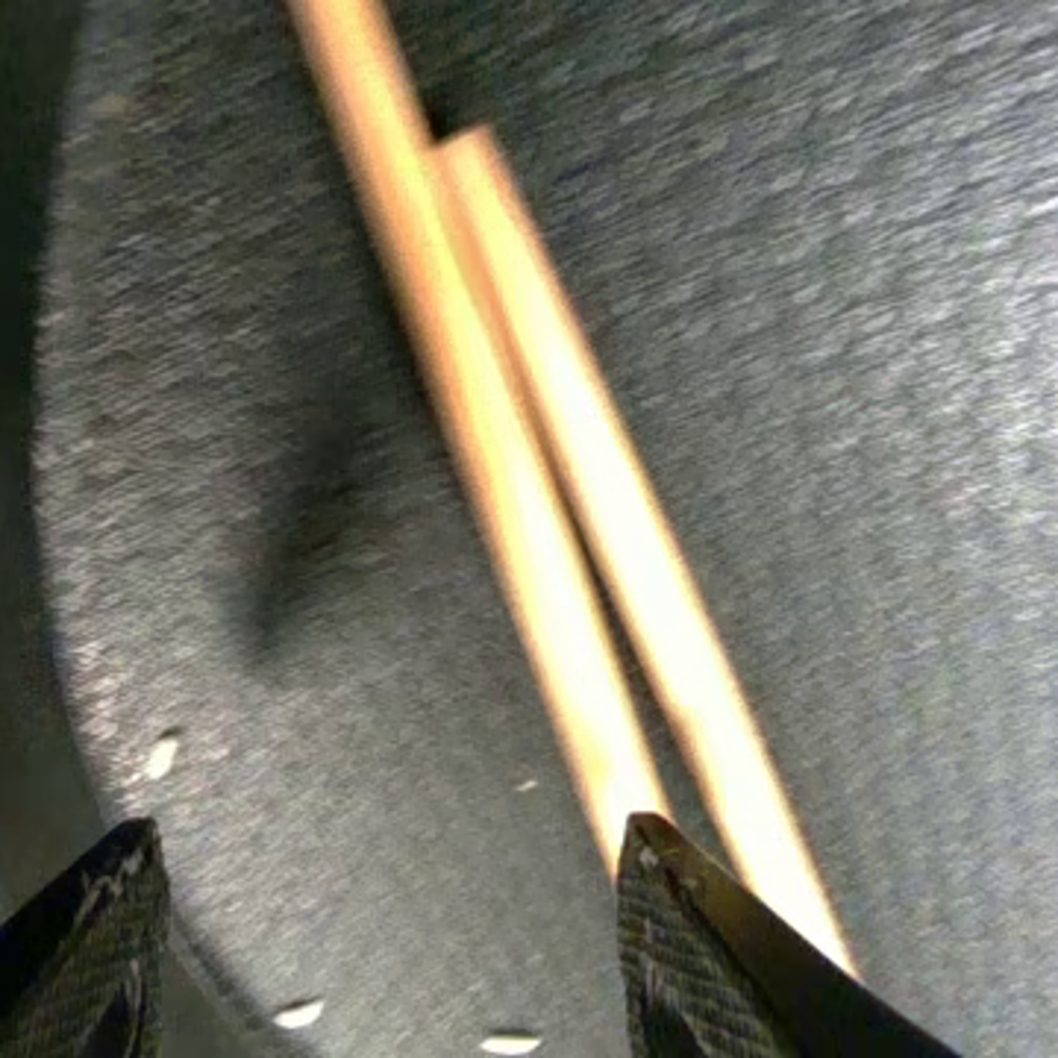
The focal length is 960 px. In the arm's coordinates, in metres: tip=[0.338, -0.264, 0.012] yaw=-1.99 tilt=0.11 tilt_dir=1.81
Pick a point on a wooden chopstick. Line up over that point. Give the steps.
Wooden chopstick: at (504, 260)
Where the gripper would land: (405, 739)
Gap right in the picture ≈ 0.008 m
Gap up in the picture ≈ 0.056 m
Picture right, in the arm's axes = (cos(yaw), sin(yaw)) = (cos(-1.99), sin(-1.99)) = (-0.407, -0.913)
Picture up, in the arm's axes = (-sin(yaw), cos(yaw)) = (0.913, -0.407)
Move = gap right × picture right + gap up × picture up = 0.008 × (-0.407, -0.913) + 0.056 × (0.913, -0.407) = (0.048, -0.030) m
Goal = tip + move = (0.338, -0.264) + (0.048, -0.030) = (0.386, -0.294) m
Distance to move = √(0.048² + (-0.030)²) = 0.057 m
Already lined up (within 0.02 m)? 0.057 ≥ 0.02, so no
